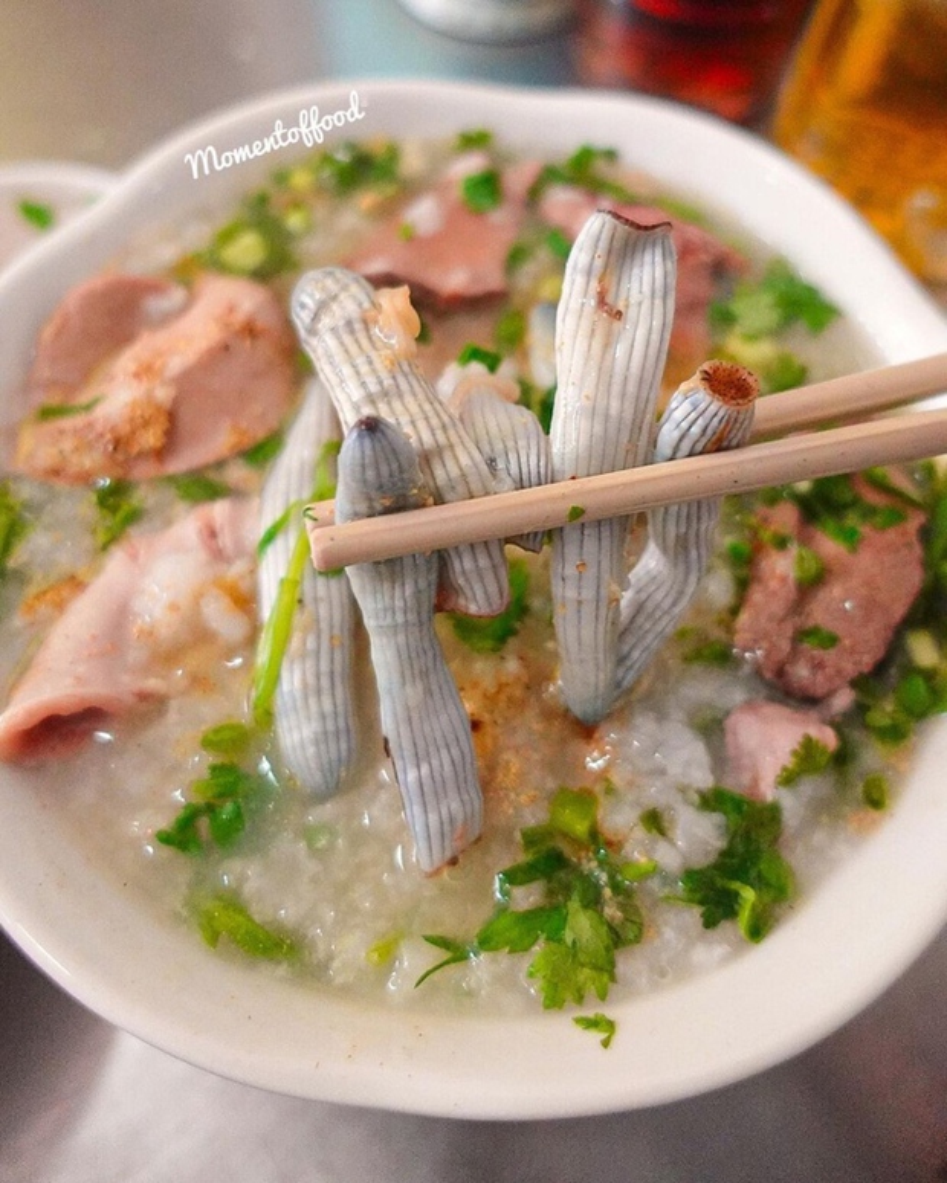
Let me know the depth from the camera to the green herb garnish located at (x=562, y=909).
0.206 m
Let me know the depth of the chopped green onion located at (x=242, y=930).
0.206 m
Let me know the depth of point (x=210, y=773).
0.219 m
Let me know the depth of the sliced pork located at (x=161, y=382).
0.247 m
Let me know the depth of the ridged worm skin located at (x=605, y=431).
0.177 m
